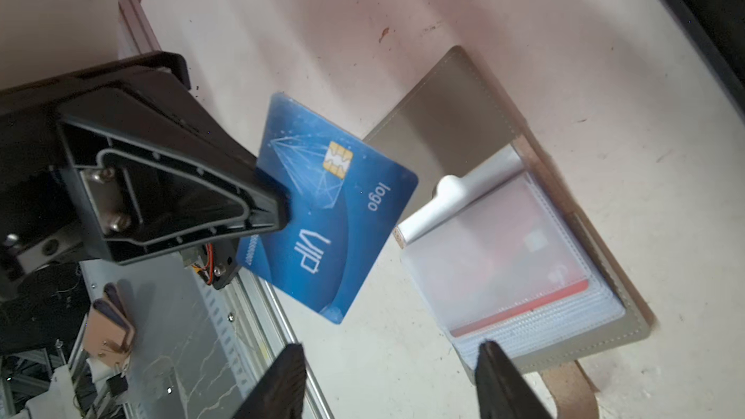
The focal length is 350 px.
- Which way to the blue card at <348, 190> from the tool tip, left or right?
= left
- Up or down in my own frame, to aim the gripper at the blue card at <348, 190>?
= up
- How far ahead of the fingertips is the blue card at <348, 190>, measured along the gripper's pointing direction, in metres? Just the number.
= 0.044
